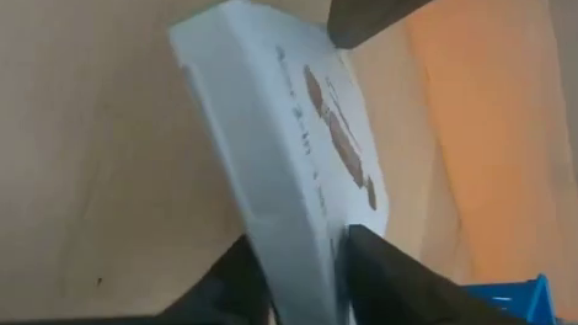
1. Camera-wise, the thin white box at (283, 197) or the surface at (170, 271), which is closer?
(A) the surface at (170, 271)
(B) the thin white box at (283, 197)
B
2. Check which of the surface at (403, 53) and the surface at (17, 319) is farther from the camera.
(A) the surface at (403, 53)
(B) the surface at (17, 319)
A
3. Estimate how far from the lens the surface at (354, 3) is.
(A) 14.7 centimetres
(B) 3.7 centimetres
(C) 9.3 centimetres
(D) 5.8 centimetres
A
4. If I drew a straight line from the surface at (17, 319) to the thin white box at (283, 197), how long would it be?
(A) 4.8 centimetres
(B) 6.9 centimetres
(C) 9.9 centimetres
(D) 14.3 centimetres
B
5. What's the depth to the surface at (116, 304)?
(A) 21.0 centimetres
(B) 5.2 centimetres
(C) 10.5 centimetres
(D) 42.0 centimetres
C
6. Report the point-to-point distance between the surface at (116, 304) and the surface at (354, 3).
(A) 22.8 centimetres
(B) 41.5 centimetres
(C) 12.6 centimetres
(D) 75.2 centimetres
C
7. what depth is the surface at (110, 32) at
(A) 3.0 centimetres
(B) 10.8 centimetres
(C) 5.7 centimetres
B
8. camera to the surface at (166, 5) distance pls
(A) 19.6 centimetres
(B) 31.9 centimetres
(C) 12.1 centimetres
C
